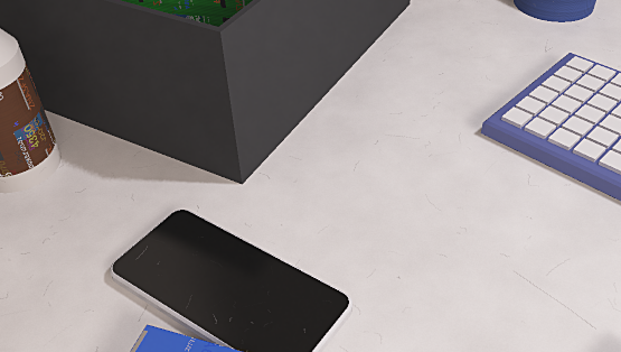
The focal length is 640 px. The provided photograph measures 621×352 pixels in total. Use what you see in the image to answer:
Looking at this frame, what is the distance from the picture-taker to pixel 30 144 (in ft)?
1.460

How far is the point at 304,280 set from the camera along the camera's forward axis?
37.9 cm

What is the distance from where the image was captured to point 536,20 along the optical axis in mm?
615

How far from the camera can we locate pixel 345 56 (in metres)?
0.546

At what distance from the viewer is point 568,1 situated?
597 mm

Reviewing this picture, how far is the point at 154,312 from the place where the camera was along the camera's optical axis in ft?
1.231

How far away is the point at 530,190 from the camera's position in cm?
44.2

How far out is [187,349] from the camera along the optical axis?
0.323 meters

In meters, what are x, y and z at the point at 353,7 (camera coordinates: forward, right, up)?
(0.529, 0.035, 0.137)

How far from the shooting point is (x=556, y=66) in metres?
0.530

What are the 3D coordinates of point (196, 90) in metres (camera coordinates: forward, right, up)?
(0.419, -0.074, 0.055)

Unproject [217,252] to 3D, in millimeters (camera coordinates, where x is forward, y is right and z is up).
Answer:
(397, -58, -48)
